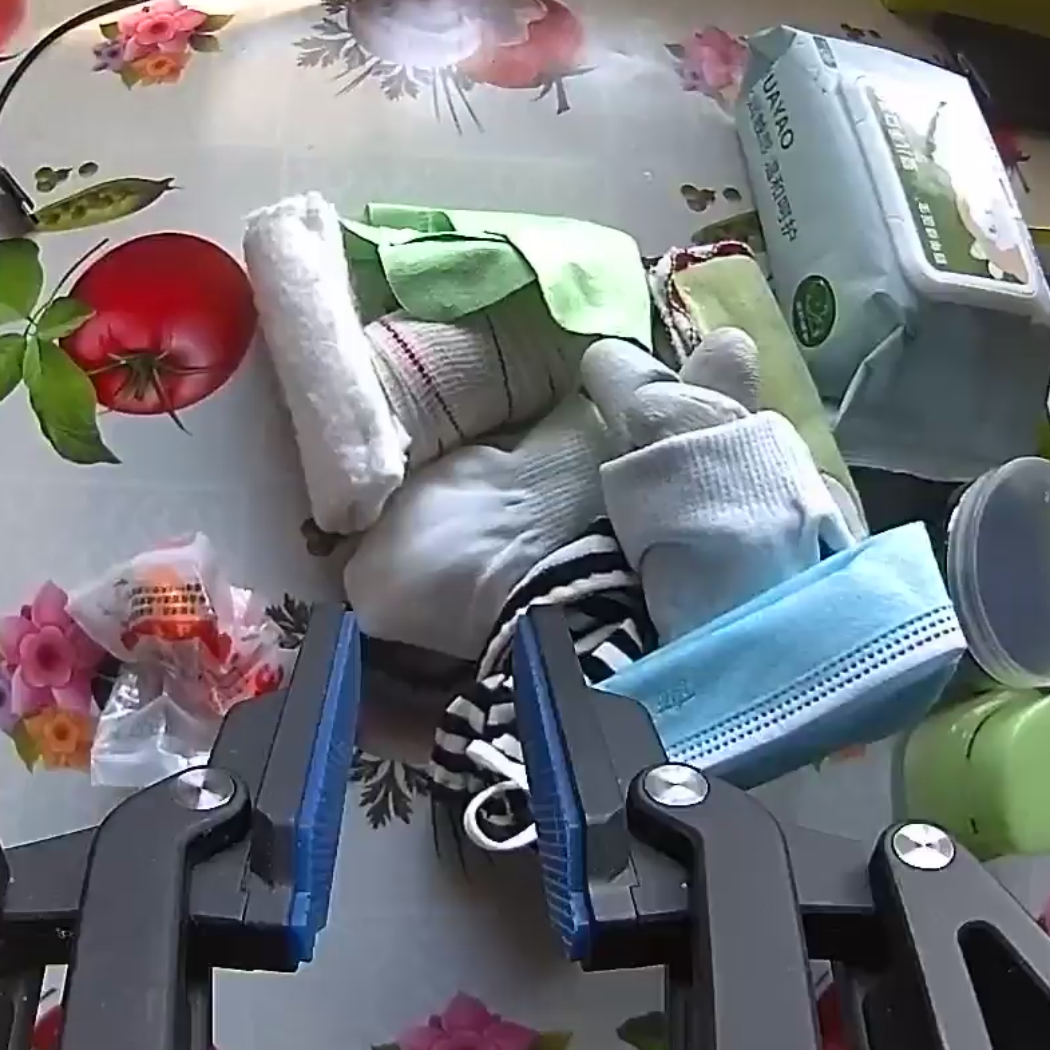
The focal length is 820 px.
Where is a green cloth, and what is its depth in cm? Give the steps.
Pixel: (430, 262)
Endpoints: (347, 256), (646, 286)
Apparent size = √((646 − 347)² + (286 − 256)²) = 301 px
Actual size ≈ 8.9 cm
Depth = focal length × actual size ÷ apparent size = 820 × 8.9 ÷ 301 = 24.2 cm
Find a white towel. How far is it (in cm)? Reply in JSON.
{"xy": [348, 432], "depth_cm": 21.3}
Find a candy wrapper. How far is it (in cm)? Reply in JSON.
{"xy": [191, 637], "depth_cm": 20.5}
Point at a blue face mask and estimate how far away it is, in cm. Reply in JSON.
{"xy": [837, 656], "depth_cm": 14.3}
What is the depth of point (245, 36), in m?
0.31
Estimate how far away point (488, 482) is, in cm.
22.1
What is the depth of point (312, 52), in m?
0.31
